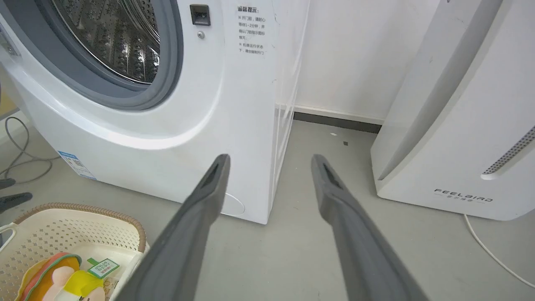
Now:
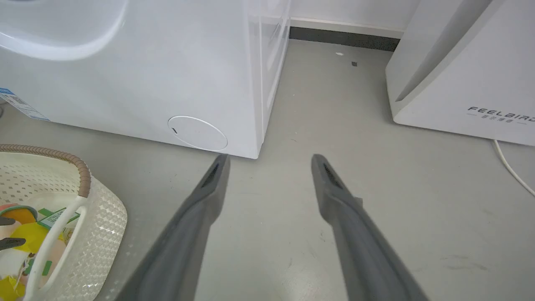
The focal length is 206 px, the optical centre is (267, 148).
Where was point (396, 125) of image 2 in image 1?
[380, 199]
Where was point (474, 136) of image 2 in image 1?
[447, 210]
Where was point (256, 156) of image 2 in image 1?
[265, 222]
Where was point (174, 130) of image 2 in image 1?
hidden
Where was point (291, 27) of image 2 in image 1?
[295, 112]
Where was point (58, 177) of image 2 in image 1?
[109, 232]
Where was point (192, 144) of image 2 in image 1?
hidden
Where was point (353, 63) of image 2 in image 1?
[345, 143]
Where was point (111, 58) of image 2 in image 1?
[175, 152]
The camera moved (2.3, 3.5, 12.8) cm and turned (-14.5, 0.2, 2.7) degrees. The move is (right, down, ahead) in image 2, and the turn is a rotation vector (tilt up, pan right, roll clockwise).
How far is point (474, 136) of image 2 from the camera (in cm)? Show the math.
Same point in image 1: (447, 210)
Lens distortion: too large to triangulate
Depth by eye ≈ 50.1 cm
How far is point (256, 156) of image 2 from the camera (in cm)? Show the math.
Same point in image 1: (265, 222)
Lens distortion: small
With the camera's turn undone = (265, 222) rotated by (14.5, -0.2, -2.7) degrees = (267, 167)
Disparity in x = 267 − 256 = 11 px
Pixels from centre = 267 − 267 = 0 px
Depth = (focal length × move right − pixels from centre × move ahead) ÷ disparity = (206 × 2.3 − 0 × 12.8) ÷ 11 = (473.8 − 0) ÷ 11 = 473.8 ÷ 11 = 43.1 cm
